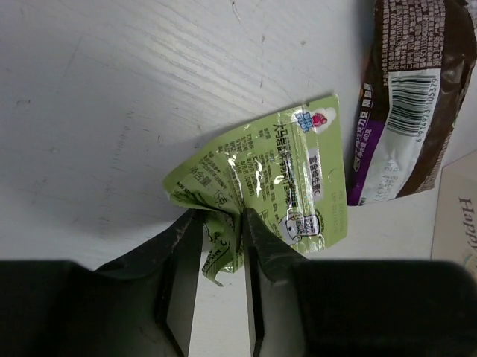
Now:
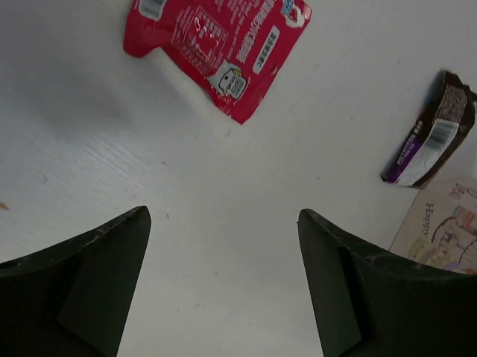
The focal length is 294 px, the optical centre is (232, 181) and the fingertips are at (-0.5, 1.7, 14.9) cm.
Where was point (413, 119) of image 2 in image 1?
[354, 82]
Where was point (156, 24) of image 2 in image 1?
out of view
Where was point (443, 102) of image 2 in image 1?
[388, 36]
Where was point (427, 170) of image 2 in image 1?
[410, 171]
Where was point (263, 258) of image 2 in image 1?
out of view
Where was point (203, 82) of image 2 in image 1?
out of view
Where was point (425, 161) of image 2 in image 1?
[396, 157]
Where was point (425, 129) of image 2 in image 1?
[379, 98]
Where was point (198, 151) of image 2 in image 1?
out of view
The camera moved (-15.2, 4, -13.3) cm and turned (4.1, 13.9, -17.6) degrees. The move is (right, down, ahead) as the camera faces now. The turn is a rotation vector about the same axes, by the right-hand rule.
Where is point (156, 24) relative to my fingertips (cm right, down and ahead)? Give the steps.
Match in image 1: out of view, so can't triangulate
Depth ≈ 15.6 cm
Right of the camera = (x - centre x) * depth / focal length = (156 - 232) * 15.6 / 294 = -4.0 cm
Down from the camera = (y - centre y) * depth / focal length = (24 - 181) * 15.6 / 294 = -8.3 cm
Offset = (right, down, depth) - fingertips = (-4.0, -8.3, 15.6) - (-0.5, 1.7, 14.9) = (-3.5, -10.0, 0.7) cm
Between the fingers? no
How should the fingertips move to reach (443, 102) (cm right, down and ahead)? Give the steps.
Match in image 1: (388, 36)
Lens distortion: small
Corrected for the turn = (388, 36) rotated by (-4.1, -13.9, 17.6) degrees = (332, 111)
Disparity in x = 332 - 443 = -111 px
Pixels from centre = 332 - 232 = 100 px
Depth = (focal length * move right - pixels from centre * move ahead) / disparity = (294 * (-15.2) - 100 * (-13.3)) / (-111) = (-4468.8 - (-1330)) / (-111) = -3138.8 / (-111) = 28.3 cm
Right of the camera ≈ 20.6 cm
Down from the camera ≈ -7.8 cm
Offset = (right, down, depth) - fingertips = (20.6, -7.8, 28.3) - (-0.5, 1.7, 14.9) = (21.1, -9.5, 13.4) cm
Between the fingers? no
